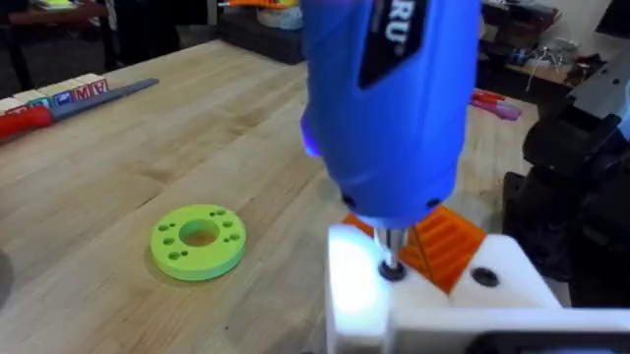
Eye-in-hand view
What's the distance to point (19,103) from the camera position? -> 48.1 cm
What is the distance between the camera and point (273,156)? -> 51.5 cm
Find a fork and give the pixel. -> I don't see the fork anywhere in the frame.
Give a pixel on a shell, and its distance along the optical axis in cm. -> I can't see the shell here.
